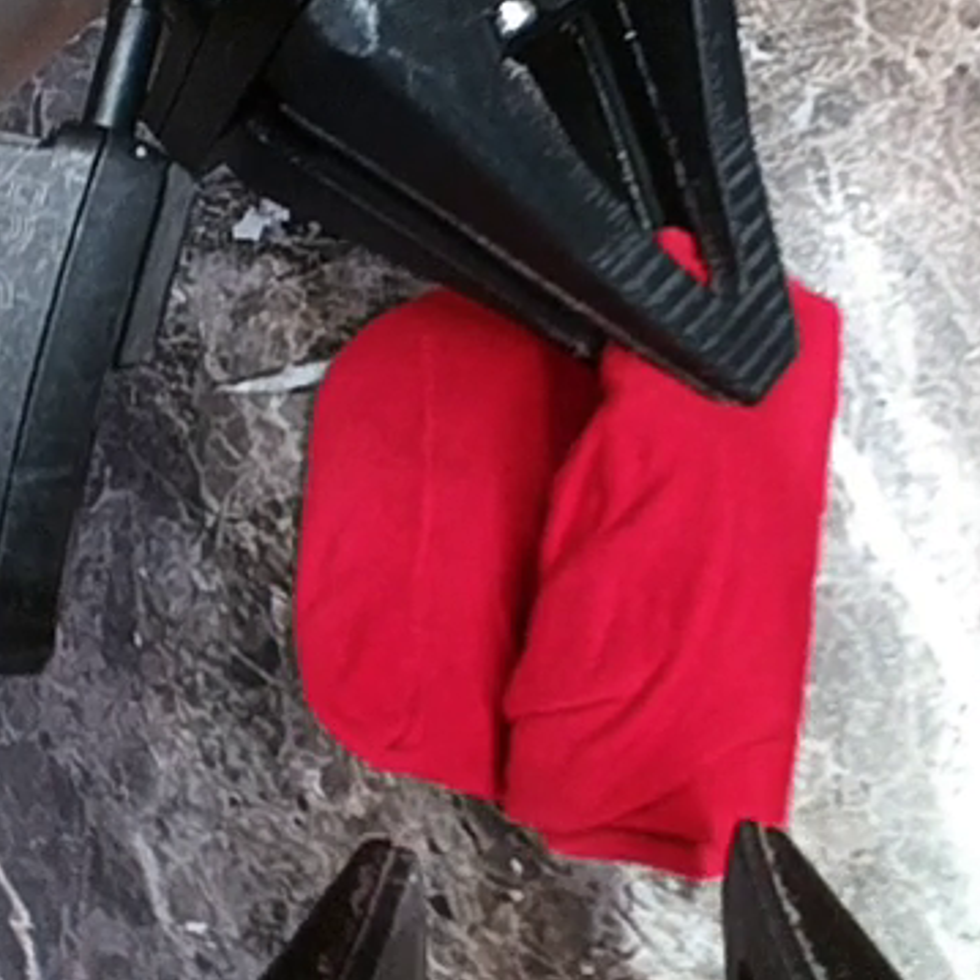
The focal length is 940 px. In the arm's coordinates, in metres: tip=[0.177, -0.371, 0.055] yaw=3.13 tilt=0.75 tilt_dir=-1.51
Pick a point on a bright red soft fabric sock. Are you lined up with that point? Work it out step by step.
Bright red soft fabric sock: pixel (659, 686)
Going straight down, the gripper lands at: (584, 835)
Error right in the image ≈ 0.010 m
Error up in the image ≈ 0.020 m
Image right, in the arm's axes = (cos(yaw), sin(yaw)) = (cos(3.13), sin(3.13)) = (-1.000, 0.012)
Image up, in the arm's axes = (-sin(yaw), cos(yaw)) = (-0.012, -1.000)
Move = error right × image right + error up × image up = 0.010 × (-1.000, 0.012) + 0.020 × (-0.012, -1.000) = (-0.010, -0.020) m
Target = tip + move = (0.177, -0.371) + (-0.010, -0.020) = (0.167, -0.391) m
Length of the move = √((-0.010)² + (-0.020)²) = 0.022 m
Lined up (within 0.02 m)? 0.022 ≥ 0.02, so no
